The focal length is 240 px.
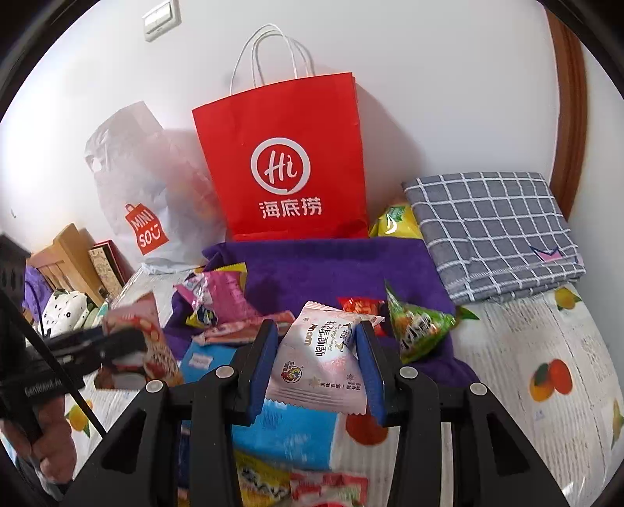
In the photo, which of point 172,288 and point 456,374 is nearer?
point 456,374

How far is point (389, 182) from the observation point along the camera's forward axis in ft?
1.32

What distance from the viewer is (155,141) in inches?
11.08

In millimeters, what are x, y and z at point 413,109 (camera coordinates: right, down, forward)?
(161, -258, 314)

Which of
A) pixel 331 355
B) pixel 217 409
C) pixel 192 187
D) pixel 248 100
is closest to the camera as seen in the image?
pixel 217 409

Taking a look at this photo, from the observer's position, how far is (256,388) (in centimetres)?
7.4

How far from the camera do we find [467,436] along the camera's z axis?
0.155 ft

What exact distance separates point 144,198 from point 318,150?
0.926ft

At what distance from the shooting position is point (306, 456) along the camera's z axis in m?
0.12

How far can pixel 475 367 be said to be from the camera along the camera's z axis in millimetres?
197

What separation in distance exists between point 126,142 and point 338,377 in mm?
403

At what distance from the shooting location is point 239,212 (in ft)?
1.18

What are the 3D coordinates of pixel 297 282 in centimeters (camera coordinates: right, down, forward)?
(-2.8, 2.4, 34.4)

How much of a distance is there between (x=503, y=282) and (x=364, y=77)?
363 millimetres

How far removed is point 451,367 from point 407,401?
0.483 ft

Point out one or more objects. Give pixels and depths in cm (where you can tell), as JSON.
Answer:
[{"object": "red paper bag", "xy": [284, 164], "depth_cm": 29.9}, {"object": "fruit-printed bed cover", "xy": [546, 351]}, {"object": "pale pink snack packet", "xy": [319, 358], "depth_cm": 10.6}, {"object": "folded grey checked cloth", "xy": [491, 234], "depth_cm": 30.0}, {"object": "purple towel", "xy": [331, 269], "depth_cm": 35.3}]

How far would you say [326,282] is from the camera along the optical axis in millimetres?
336
